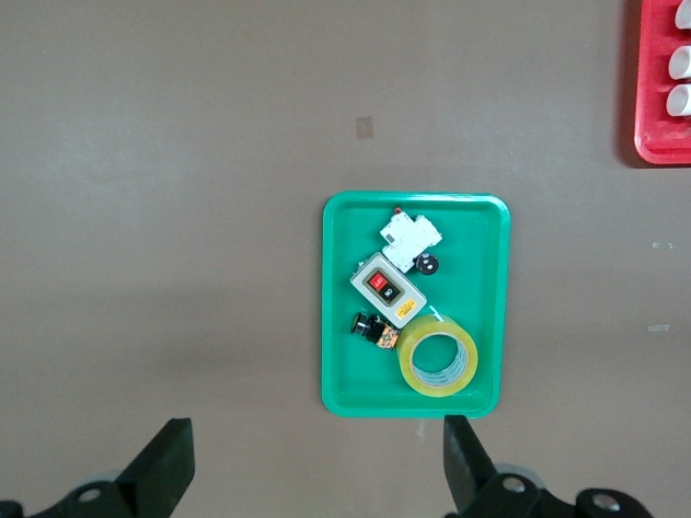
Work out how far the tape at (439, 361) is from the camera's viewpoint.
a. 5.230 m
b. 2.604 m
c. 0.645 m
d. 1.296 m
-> c
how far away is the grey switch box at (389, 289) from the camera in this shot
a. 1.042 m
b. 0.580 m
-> b
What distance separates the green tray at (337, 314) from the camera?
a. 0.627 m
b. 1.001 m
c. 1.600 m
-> a
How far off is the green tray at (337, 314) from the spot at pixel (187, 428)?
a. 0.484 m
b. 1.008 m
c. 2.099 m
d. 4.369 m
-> a
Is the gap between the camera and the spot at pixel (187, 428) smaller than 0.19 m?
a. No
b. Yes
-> b
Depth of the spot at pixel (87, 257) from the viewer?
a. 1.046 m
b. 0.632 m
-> b
